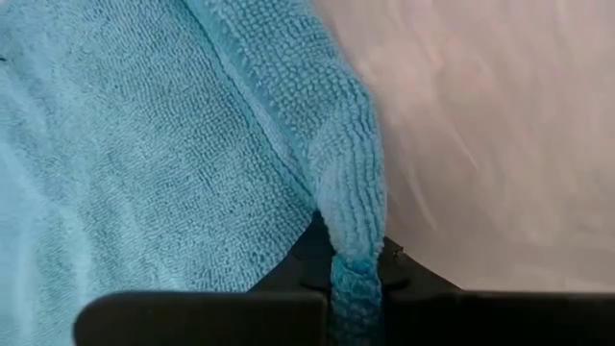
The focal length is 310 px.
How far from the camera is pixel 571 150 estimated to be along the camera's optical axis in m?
0.08

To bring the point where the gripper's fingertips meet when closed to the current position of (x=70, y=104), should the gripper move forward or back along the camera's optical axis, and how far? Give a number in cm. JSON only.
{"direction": "forward", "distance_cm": 3.2}

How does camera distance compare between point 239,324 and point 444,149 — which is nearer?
point 239,324

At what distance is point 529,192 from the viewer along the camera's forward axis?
0.284 feet

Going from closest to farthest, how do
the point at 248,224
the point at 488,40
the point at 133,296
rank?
the point at 133,296 → the point at 488,40 → the point at 248,224

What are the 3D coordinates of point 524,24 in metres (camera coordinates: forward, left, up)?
(0.081, -0.057, 0.040)

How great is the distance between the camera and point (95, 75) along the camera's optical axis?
0.14 meters

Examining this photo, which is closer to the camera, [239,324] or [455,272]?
[239,324]

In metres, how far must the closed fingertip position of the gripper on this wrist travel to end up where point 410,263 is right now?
0.04

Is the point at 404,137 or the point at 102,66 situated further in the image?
the point at 102,66

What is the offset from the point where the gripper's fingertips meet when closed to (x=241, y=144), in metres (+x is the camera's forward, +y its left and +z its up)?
(0.010, 0.036, 0.031)

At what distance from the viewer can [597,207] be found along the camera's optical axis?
0.269 ft

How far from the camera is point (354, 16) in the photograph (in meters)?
0.10

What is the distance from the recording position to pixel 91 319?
0.04 meters

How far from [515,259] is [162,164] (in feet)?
0.43

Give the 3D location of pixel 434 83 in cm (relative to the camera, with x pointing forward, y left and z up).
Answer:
(9.1, -3.7, 2.7)

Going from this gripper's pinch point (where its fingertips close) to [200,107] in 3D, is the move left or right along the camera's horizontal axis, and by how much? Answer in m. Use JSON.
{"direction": "left", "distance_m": 0.054}

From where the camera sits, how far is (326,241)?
0.08 meters

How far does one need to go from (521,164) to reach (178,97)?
0.405 ft

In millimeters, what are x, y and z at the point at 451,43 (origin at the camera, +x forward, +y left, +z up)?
(88, -40, 38)

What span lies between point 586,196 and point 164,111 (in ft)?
0.48

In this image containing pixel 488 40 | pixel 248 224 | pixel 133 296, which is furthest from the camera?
pixel 248 224

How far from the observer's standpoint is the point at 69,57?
140 mm

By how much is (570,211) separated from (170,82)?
0.14 metres

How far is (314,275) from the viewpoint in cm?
6.3

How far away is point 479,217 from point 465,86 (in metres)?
0.04

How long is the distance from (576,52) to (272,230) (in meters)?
0.10
